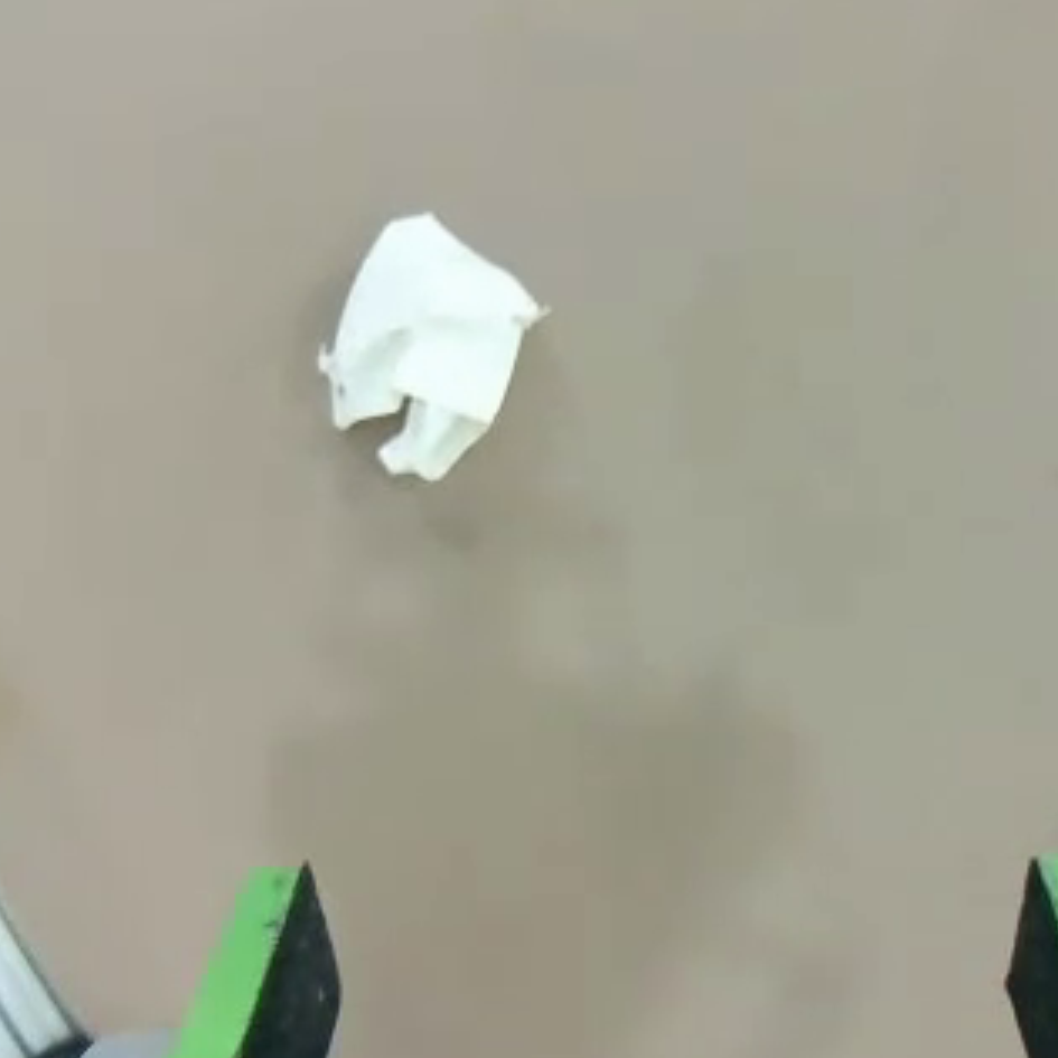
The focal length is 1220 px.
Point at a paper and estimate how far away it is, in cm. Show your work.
Pixel: (428, 340)
Edge pixels: (366, 418), (485, 264)
Size in the image = sqrt((485 - 366)**2 + (418 - 264)**2) = 195 px
Physical size ~ 5.9 cm
Distance = focal length * physical size / size in the image = 1220 * 5.9 / 195 = 36.9 cm
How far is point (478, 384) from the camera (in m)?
0.358
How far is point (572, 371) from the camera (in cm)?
39.2
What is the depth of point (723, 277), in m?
0.403
